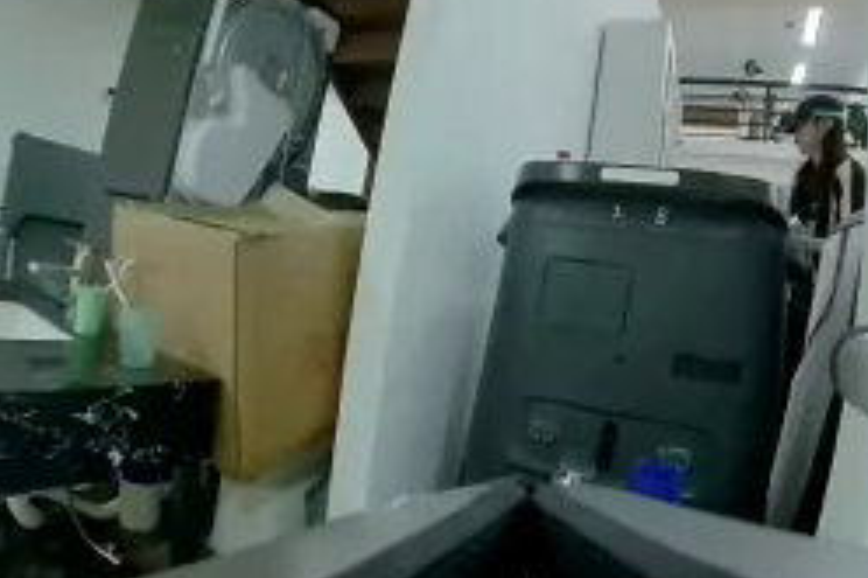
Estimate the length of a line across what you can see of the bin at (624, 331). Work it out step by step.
Physical span ≈ 52.3 cm
Edge pixels: (490, 315), (781, 355)
Span in pixels = √((781 − 490)² + (355 − 315)²) = 294 px
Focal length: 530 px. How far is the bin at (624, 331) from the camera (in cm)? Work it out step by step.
Depth = focal length × physical span / span in pixels = 530 × 52.3 / 294 = 94.3 cm
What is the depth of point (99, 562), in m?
0.862
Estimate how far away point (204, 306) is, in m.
0.847
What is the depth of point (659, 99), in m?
1.963
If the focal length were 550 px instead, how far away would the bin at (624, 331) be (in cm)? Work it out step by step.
Depth = focal length × physical span / span in pixels = 550 × 52.3 / 294 = 97.8 cm
